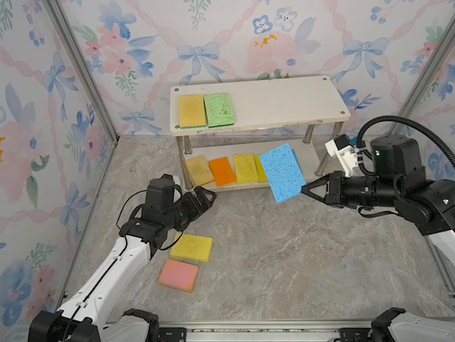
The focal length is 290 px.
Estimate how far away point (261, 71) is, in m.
1.041
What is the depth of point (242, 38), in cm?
94.8
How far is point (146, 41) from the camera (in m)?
0.947
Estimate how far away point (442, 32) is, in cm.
92.1
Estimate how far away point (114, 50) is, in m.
0.969
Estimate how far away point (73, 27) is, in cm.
90.6
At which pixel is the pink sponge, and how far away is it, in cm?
(182, 277), 85.4 cm
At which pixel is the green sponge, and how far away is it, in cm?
(218, 107), 79.5 cm
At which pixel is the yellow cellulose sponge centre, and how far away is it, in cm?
(246, 171), 101.9 cm
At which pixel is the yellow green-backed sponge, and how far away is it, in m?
(192, 110), 0.792 m
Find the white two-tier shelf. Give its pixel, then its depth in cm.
(210, 109), 78.7 cm
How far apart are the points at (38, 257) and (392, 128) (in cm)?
133.2
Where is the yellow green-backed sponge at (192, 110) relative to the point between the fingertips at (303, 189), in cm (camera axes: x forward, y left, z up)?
15.4, 26.6, 20.4
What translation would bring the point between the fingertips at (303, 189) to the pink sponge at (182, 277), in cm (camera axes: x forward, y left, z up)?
21.7, 30.6, -27.5
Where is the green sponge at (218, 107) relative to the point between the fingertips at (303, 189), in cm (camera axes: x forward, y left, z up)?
15.8, 19.5, 21.3
